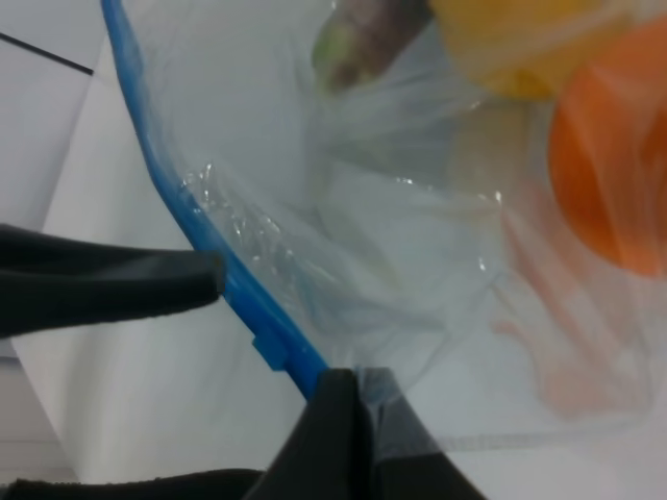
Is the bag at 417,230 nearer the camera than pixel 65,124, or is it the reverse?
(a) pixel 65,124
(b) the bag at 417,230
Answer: b
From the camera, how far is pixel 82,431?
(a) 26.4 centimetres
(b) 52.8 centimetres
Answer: b
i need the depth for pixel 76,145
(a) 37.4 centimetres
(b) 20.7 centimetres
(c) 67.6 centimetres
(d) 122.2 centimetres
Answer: c
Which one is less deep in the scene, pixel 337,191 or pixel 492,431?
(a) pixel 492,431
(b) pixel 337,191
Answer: a
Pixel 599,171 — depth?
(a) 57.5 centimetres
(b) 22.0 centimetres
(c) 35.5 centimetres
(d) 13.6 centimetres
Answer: b
